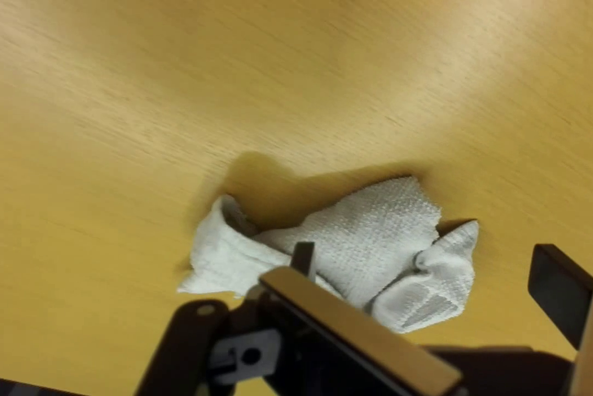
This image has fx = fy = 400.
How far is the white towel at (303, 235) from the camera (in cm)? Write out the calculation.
Real size ≈ 24.0 cm
Opposite edges: (206, 217), (472, 267)
Size in the image = √((472 - 206)² + (267 - 217)²) = 271 px
Depth = focal length × real size / size in the image = 400 × 24.0 / 271 = 35.4 cm
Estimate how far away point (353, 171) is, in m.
0.345
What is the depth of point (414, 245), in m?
0.335
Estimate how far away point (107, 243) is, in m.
0.403
